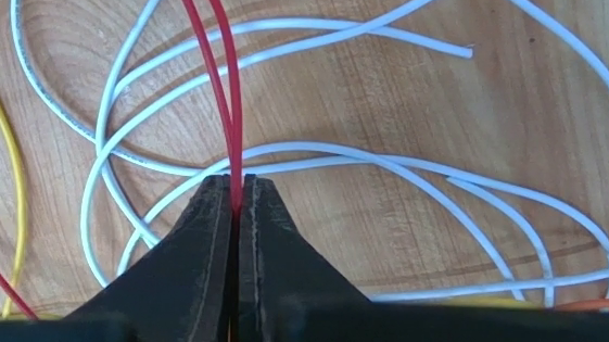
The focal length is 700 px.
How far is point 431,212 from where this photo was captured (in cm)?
16.6

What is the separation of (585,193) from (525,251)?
0.063ft

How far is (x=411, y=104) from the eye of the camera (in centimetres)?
15.3

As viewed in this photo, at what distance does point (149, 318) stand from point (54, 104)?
9.7 cm

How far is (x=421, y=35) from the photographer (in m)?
0.146

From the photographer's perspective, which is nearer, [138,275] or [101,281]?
[138,275]

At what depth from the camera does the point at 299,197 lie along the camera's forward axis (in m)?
0.167

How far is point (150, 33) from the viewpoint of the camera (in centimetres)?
15.0

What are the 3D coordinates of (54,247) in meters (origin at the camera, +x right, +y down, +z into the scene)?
(-0.066, 0.020, 0.181)

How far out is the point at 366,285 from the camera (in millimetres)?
177

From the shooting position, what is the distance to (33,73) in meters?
0.155

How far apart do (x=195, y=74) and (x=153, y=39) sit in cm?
1.2

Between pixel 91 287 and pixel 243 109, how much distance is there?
69mm

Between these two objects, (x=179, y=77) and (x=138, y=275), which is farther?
(x=179, y=77)

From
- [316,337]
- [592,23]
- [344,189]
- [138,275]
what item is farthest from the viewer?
[344,189]

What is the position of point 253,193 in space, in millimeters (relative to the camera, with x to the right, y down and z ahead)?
(-10, 4, 129)

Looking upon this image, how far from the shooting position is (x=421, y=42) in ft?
0.464

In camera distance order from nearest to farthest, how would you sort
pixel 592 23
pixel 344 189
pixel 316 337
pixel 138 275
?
1. pixel 316 337
2. pixel 138 275
3. pixel 592 23
4. pixel 344 189

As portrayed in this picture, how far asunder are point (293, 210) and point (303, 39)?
0.142 ft

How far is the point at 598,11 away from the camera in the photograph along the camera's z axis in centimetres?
14.1

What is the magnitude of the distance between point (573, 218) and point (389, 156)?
0.043 metres

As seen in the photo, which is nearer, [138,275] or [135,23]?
[138,275]

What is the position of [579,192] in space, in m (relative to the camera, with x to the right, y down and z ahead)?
(0.060, 0.004, 0.160)
